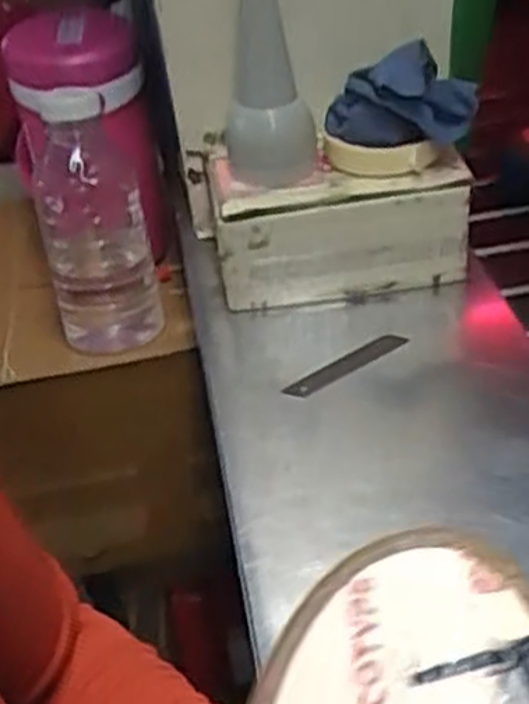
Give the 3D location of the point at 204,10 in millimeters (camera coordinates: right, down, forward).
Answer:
(-43, -245, 661)

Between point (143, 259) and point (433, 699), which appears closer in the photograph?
point (433, 699)

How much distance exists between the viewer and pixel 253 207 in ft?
2.150

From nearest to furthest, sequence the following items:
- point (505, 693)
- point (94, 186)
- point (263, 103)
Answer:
point (505, 693) → point (263, 103) → point (94, 186)

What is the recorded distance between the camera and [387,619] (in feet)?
0.671

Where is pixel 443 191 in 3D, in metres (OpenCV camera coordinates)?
(0.133, -0.119, 0.667)

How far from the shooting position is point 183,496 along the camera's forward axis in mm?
965

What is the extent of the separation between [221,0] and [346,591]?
0.534 m

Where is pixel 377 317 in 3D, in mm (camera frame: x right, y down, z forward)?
(91, -28, 720)

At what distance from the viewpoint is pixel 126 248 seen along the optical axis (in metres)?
0.814

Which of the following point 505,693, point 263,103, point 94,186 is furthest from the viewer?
point 94,186

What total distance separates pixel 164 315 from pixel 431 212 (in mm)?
315

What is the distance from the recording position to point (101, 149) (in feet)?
2.528

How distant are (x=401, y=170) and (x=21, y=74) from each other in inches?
14.29

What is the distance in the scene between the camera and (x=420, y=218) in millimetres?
677

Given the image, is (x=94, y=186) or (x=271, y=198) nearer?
(x=271, y=198)

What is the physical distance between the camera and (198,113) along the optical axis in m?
0.735

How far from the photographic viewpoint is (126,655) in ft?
1.275

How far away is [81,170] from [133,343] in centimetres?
17.8

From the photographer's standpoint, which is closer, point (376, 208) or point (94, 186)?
point (376, 208)

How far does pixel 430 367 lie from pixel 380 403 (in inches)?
2.06

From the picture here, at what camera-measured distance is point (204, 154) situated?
0.741 meters

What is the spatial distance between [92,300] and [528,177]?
0.467 m
